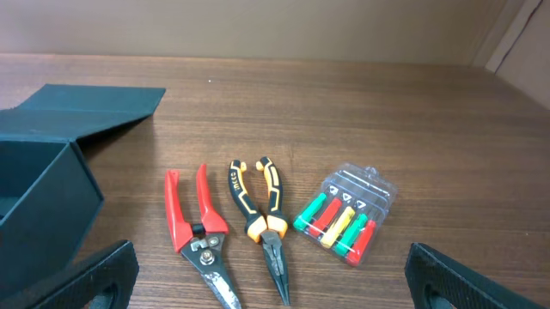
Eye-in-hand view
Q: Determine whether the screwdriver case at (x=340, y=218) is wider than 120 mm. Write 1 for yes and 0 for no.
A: 0
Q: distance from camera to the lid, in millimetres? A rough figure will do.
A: The depth is 407 mm.
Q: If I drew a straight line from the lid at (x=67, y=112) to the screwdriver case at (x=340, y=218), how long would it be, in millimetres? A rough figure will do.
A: It's about 412 mm.
